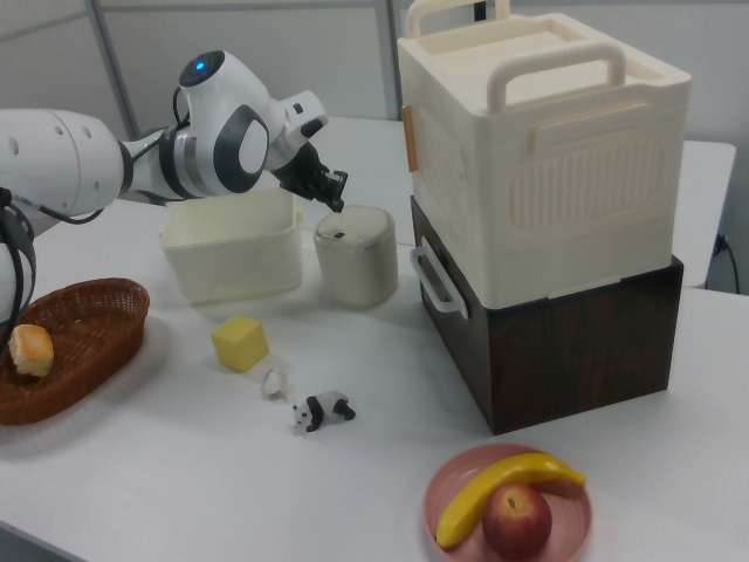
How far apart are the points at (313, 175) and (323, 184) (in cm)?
2.7
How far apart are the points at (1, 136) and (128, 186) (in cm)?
26.6
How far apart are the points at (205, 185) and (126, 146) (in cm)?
10.8
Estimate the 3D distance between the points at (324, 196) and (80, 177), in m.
0.482
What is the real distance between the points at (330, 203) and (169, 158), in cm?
31.1
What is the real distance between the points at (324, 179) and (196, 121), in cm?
24.4
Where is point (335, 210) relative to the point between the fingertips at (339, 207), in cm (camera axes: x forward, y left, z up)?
-1.1, 0.7, -0.5
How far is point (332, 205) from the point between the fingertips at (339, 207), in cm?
2.9
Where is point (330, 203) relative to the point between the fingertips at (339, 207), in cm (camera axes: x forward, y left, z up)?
-3.3, 1.4, 0.4
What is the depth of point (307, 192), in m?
1.127
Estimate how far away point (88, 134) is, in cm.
69.7
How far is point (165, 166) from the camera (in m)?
0.916
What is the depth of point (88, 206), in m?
0.715
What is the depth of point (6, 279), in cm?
57.5
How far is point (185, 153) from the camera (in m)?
0.897
